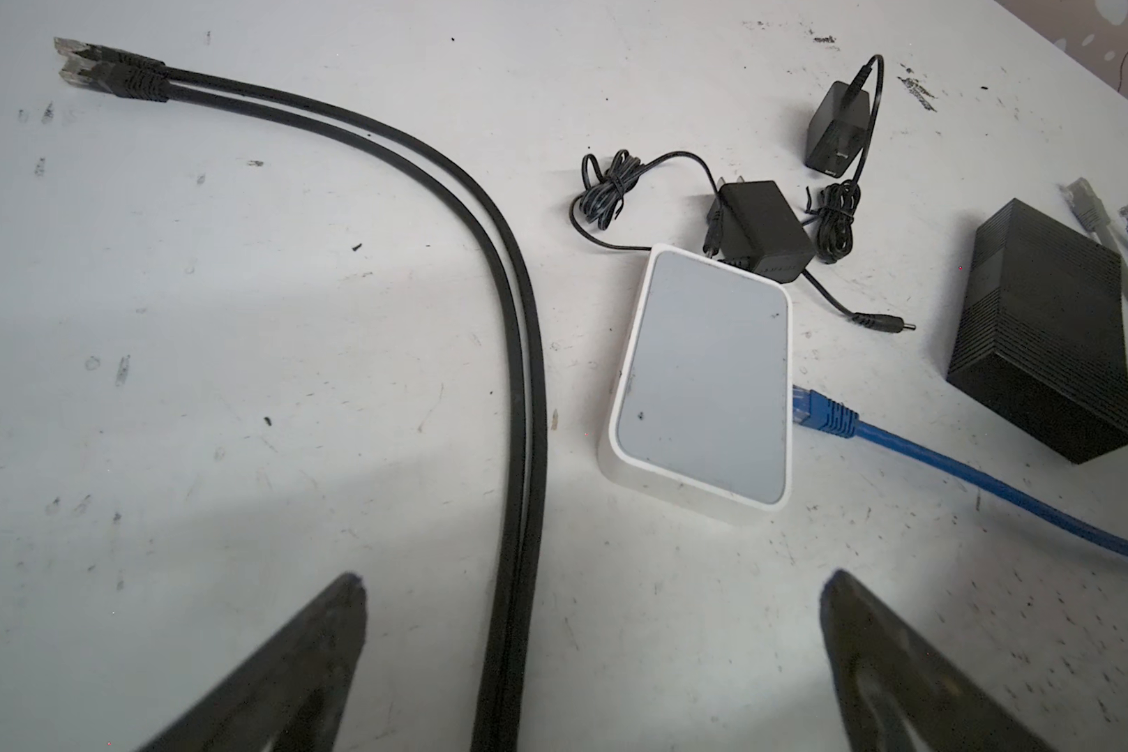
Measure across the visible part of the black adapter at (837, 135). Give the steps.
Real size ≈ 5.7 cm
Edge pixels: (827, 175), (850, 86)
Apparent size = √((850 − 827)² + (175 − 86)²) = 92 px
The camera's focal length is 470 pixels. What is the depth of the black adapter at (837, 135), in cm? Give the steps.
Distance = focal length × real size / apparent size = 470 × 5.7 / 92 = 29.1 cm
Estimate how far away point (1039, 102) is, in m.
0.45
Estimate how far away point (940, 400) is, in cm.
23.2
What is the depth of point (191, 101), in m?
0.25
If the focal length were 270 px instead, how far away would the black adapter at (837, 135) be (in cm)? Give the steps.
Distance = focal length × real size / apparent size = 270 × 5.7 / 92 = 16.7 cm
